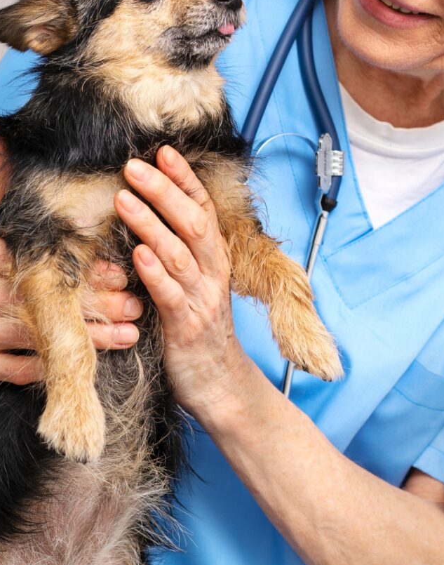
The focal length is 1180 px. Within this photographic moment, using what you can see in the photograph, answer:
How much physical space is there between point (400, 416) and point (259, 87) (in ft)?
1.37

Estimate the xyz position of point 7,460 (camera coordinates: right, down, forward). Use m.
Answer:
(-0.21, 0.17, 1.18)

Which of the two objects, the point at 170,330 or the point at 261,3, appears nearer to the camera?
the point at 170,330

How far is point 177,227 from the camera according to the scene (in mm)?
1148

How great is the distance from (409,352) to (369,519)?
20 centimetres

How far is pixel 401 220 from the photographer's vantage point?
1389 millimetres

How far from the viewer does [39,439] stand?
3.87ft

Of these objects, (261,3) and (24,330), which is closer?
(24,330)

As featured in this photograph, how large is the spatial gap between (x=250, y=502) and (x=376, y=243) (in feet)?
1.10

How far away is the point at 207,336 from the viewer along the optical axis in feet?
3.80

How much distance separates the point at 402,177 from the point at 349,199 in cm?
9

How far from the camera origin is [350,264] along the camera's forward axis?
1.38 metres

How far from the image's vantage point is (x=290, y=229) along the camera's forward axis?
1.39m

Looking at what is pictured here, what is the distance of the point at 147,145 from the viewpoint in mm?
1273

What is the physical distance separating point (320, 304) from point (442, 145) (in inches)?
10.3

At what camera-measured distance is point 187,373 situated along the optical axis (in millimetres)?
1183

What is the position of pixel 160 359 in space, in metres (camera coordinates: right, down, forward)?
(-0.06, 0.08, 1.25)

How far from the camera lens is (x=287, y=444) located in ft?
4.05

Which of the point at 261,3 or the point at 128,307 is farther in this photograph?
the point at 261,3

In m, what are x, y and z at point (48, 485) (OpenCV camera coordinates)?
(-0.17, 0.20, 1.20)

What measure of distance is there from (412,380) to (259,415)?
0.25 m
